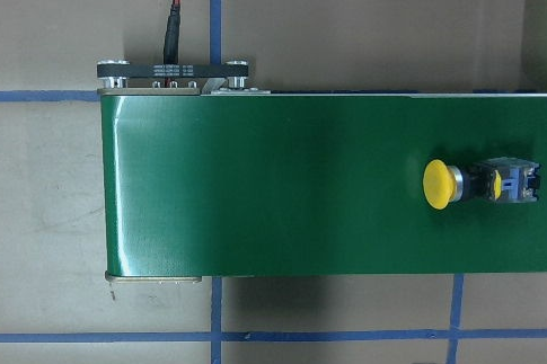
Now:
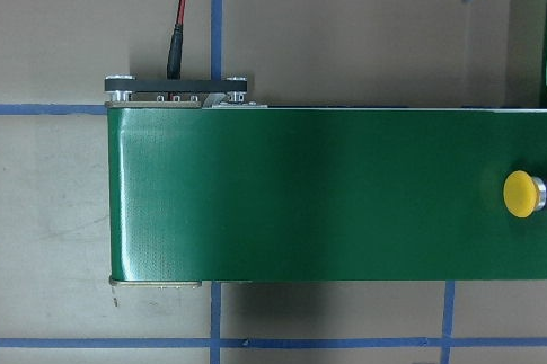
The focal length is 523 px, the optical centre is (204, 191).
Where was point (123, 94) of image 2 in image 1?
[117, 80]
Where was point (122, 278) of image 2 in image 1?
[119, 274]
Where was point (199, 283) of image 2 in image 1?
[198, 278]
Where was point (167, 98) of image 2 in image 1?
[164, 84]
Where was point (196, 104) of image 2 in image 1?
[195, 90]
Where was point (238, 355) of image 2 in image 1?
[239, 349]
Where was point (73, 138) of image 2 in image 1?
[66, 126]
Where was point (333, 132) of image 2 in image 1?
[339, 119]
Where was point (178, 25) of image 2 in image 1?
[175, 5]
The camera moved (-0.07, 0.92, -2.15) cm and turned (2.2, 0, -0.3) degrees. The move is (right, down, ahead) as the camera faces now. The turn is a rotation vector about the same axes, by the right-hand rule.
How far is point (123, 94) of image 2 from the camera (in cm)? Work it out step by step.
Match in image 1: (117, 80)
Lens distortion: small
Without the rotation = (117, 80) rotated by (-2.2, 0, 0.3) degrees = (118, 100)
Disparity in y = 100 - 94 = 6 px, too small to triangulate
Depth ≈ 43.8 cm
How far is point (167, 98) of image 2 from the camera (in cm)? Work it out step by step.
Match in image 1: (164, 84)
Lens distortion: small
Without the rotation = (164, 84) rotated by (-2.2, 0, 0.3) degrees = (165, 105)
Disparity in y = 105 - 98 = 7 px, too small to triangulate
Depth ≈ 46.0 cm
